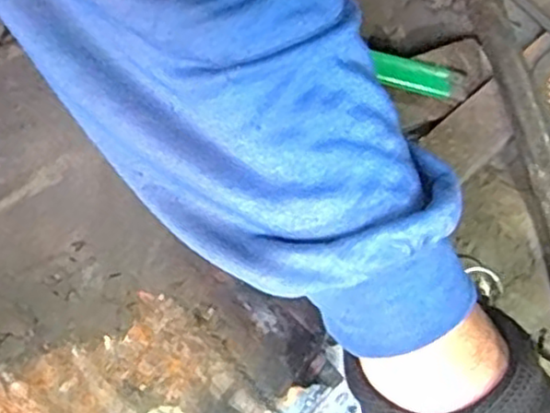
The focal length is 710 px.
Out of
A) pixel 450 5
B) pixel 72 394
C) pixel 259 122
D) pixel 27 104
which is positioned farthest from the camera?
pixel 450 5

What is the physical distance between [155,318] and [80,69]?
28.6 centimetres

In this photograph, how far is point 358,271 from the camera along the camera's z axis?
25.0cm

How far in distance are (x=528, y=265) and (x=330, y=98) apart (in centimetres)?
27.0

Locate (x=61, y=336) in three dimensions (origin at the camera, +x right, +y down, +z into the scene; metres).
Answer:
(-0.152, 0.092, 0.496)

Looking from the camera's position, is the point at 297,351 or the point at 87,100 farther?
the point at 297,351

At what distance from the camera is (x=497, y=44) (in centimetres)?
51.6

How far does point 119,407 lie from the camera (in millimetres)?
498

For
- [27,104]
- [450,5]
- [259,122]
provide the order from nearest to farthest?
[259,122] < [27,104] < [450,5]

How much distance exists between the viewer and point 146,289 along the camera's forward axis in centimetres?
51.8

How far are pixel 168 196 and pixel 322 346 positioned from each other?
0.233m

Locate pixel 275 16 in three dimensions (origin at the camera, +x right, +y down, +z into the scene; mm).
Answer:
(0, -67, 251)

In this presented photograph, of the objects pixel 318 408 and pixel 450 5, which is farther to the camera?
pixel 450 5

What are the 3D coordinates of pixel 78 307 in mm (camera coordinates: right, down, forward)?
(-141, 72, 501)

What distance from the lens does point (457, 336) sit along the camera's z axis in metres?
0.272

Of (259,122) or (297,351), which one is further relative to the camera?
(297,351)

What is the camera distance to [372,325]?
0.266 metres

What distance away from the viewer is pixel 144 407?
50.2 centimetres

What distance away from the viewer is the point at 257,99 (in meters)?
0.256

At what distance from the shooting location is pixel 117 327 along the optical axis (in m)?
0.515

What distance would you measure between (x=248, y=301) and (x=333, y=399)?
90mm

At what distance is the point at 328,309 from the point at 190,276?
0.256 m

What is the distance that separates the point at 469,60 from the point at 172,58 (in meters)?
0.347
